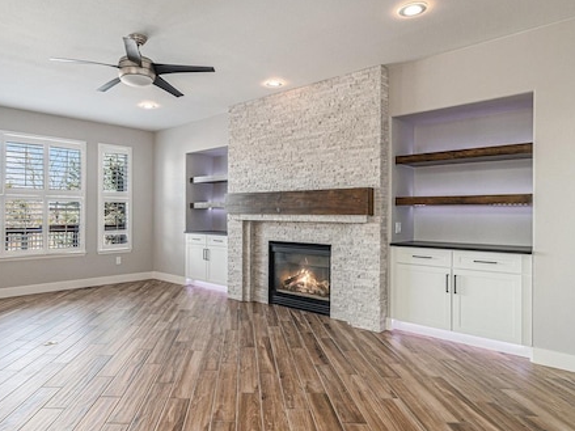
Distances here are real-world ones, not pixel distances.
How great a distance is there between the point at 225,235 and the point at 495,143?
399cm

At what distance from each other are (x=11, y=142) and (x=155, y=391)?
16.8ft

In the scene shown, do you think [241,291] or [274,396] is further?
[241,291]

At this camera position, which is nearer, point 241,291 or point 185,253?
point 241,291

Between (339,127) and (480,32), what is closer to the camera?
(480,32)

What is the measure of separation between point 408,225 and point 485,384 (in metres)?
2.11

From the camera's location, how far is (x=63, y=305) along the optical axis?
5074 millimetres

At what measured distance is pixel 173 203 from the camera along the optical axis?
7.28m

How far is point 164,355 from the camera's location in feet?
11.3

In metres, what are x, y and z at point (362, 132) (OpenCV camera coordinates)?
(0.84, -0.96, 4.62)

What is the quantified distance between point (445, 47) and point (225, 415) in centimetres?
392

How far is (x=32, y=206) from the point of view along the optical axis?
230 inches

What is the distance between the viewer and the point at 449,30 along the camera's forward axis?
371 cm

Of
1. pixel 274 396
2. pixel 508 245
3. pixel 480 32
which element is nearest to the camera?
pixel 274 396

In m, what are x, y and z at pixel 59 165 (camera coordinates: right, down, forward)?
(-3.97, -0.86, 6.18)

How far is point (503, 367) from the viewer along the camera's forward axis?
3.60 metres

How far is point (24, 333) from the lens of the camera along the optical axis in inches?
151

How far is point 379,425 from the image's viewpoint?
2485 mm

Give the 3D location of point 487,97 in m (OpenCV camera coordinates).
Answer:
(1.92, -1.15, 4.04)

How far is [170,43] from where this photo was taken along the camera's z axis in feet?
11.7

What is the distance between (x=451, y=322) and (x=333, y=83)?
118 inches

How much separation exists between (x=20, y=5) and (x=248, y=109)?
329 centimetres

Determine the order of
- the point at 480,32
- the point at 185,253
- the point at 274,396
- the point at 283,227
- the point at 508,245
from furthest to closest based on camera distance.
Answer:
the point at 185,253 > the point at 283,227 > the point at 508,245 > the point at 480,32 > the point at 274,396
